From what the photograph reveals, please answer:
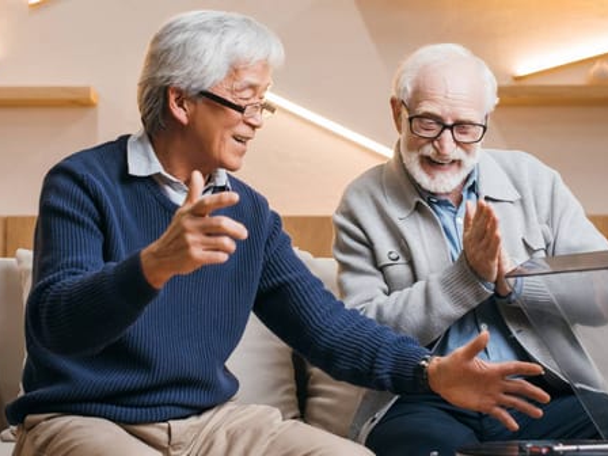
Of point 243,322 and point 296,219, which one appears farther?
point 296,219

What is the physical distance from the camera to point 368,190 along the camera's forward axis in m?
2.40

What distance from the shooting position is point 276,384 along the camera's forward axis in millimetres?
2471

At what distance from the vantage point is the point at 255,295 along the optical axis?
204 centimetres

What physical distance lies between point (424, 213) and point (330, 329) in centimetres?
43

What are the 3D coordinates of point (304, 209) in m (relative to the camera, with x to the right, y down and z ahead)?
(0.00, -0.08, 4.93)

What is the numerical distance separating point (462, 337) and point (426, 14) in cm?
300

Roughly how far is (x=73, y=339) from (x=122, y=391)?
0.21 meters

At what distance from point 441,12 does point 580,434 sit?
320 centimetres

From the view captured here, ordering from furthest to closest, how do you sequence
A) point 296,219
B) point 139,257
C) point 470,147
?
point 296,219 > point 470,147 > point 139,257

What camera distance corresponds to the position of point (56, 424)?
1.75m

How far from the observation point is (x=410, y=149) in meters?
2.33

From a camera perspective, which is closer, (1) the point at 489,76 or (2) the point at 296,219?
(1) the point at 489,76

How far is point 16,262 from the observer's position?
8.53 ft

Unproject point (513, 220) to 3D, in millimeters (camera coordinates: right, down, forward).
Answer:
(418, -15, 2321)

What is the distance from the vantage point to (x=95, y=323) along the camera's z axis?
1.56 meters

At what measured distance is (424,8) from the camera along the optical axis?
4965 mm

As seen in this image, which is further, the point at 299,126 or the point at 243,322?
the point at 299,126

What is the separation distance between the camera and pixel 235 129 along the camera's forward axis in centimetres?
192

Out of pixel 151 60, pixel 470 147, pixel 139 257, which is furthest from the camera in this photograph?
pixel 470 147

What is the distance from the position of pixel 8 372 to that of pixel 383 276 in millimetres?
902

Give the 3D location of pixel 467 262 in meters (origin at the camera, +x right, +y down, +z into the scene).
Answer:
(0.29, 0.06, 2.05)

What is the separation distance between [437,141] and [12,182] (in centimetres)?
299
